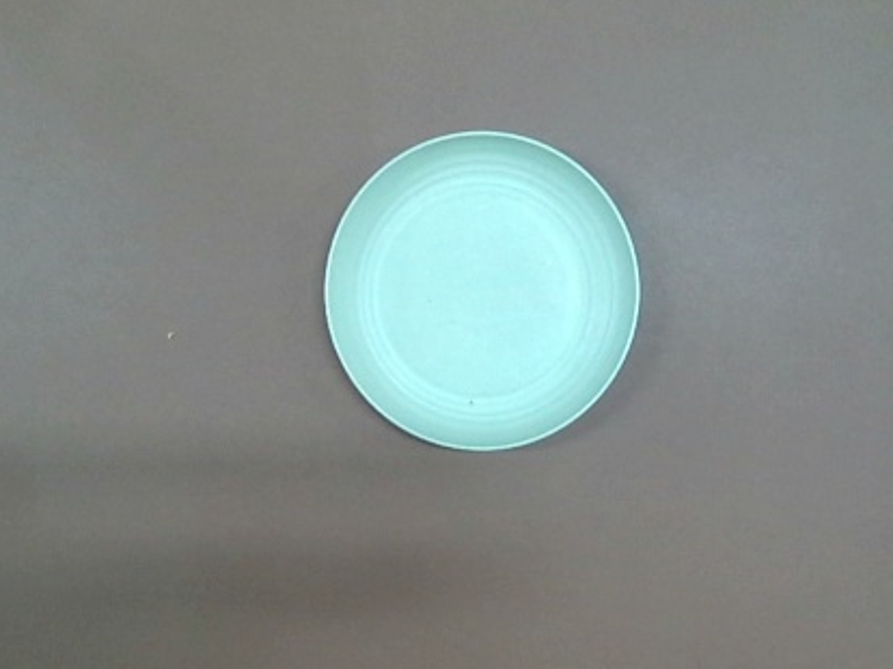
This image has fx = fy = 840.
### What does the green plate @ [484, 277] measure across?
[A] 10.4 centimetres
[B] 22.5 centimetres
B

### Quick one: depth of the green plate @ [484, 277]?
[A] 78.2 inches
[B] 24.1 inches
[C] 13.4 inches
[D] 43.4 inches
B

